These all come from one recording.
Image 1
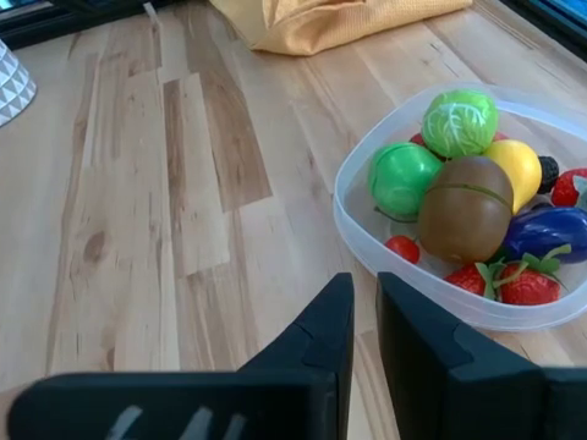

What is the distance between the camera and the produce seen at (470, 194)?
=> 8.2 inches
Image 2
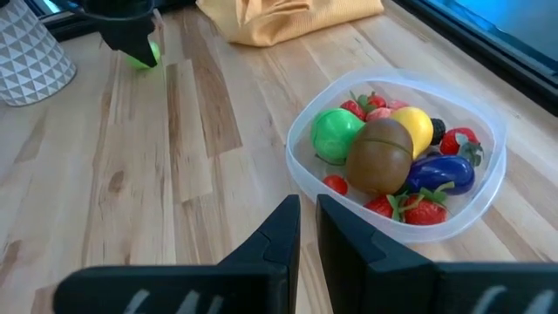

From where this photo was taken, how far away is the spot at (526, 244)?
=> 8.9 inches
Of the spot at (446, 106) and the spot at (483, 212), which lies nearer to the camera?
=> the spot at (483, 212)
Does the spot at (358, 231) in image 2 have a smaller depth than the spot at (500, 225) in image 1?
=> yes
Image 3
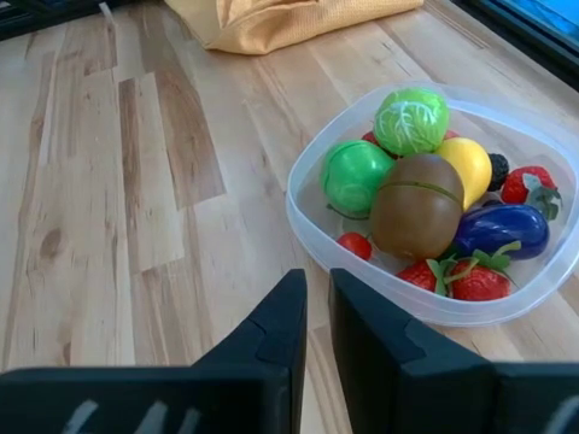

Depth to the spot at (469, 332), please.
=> 9.3 inches
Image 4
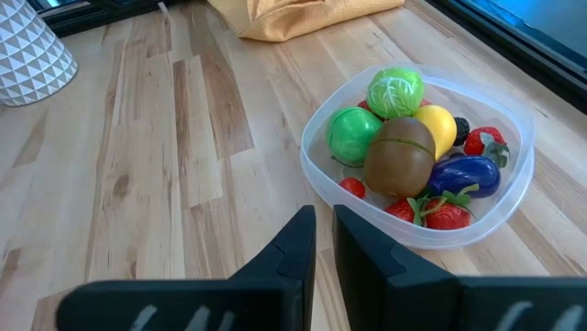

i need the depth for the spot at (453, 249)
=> 9.3 inches
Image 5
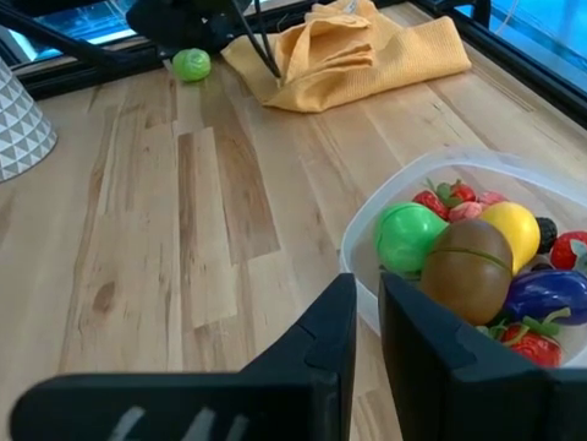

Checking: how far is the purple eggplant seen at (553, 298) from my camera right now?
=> 8.8 inches
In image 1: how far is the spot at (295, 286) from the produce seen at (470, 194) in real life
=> 5.2 inches
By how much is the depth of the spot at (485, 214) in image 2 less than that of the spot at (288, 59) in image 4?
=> 7.2 inches
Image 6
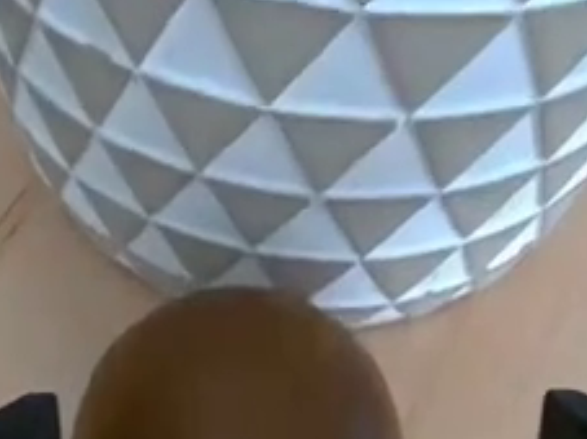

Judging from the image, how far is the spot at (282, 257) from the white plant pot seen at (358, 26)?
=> 2.0 inches
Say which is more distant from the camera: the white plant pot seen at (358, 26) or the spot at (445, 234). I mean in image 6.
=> the spot at (445, 234)
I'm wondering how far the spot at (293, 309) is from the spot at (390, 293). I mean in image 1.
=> 7.4 inches
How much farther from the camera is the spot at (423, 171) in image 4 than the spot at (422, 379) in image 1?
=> 6.0 inches
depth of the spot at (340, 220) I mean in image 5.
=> 14.0 inches
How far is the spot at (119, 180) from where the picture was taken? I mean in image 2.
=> 13.1 inches
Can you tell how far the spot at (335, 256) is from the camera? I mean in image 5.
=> 12.9 inches
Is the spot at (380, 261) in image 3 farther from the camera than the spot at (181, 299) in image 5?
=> no
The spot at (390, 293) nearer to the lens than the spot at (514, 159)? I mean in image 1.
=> yes
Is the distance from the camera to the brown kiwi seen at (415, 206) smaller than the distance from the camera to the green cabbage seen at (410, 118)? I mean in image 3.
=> yes
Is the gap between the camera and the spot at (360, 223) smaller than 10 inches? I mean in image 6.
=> yes
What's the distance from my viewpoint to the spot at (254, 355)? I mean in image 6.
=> 4.5 inches
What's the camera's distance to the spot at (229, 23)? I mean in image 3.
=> 17.5 inches
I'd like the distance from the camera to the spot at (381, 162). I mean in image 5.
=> 15.7 inches
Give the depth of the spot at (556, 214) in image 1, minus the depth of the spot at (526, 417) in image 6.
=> 2.2 inches
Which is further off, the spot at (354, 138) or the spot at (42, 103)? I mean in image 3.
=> the spot at (42, 103)
